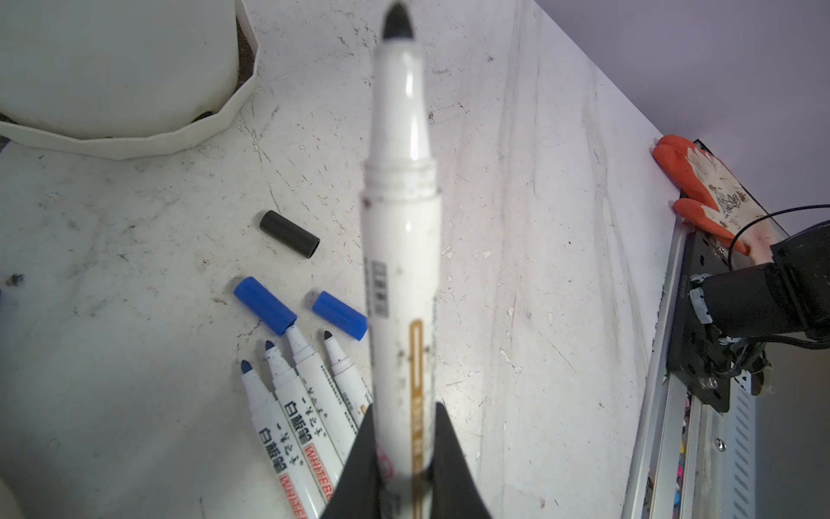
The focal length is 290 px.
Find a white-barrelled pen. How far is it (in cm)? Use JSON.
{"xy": [401, 251], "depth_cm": 4.4}
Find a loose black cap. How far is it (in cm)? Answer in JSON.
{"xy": [290, 235], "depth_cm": 17.7}
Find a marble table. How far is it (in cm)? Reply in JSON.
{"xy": [538, 225], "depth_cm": 27.5}
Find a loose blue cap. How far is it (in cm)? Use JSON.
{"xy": [339, 315], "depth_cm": 17.3}
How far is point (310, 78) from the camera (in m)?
0.233
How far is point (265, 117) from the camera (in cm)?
20.7
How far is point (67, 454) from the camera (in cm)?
12.3
